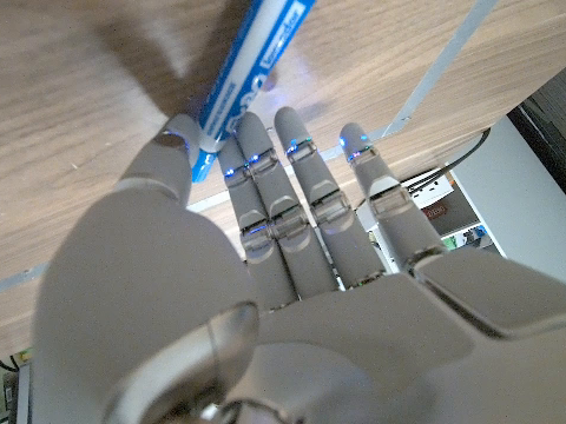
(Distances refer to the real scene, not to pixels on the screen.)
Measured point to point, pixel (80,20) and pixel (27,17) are 1.5 centimetres apart.
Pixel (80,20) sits 8.6 centimetres from the camera.
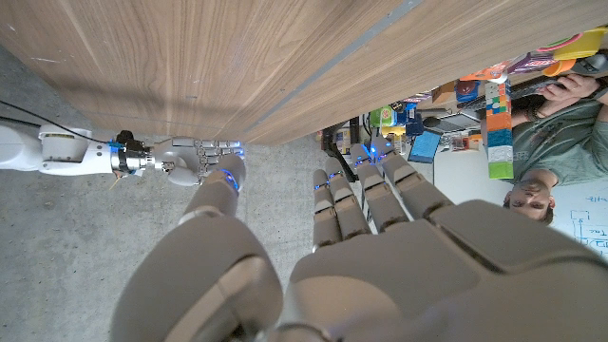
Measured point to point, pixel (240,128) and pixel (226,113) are 14.3 centimetres apart.
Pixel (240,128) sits 73.4 centimetres from the camera.
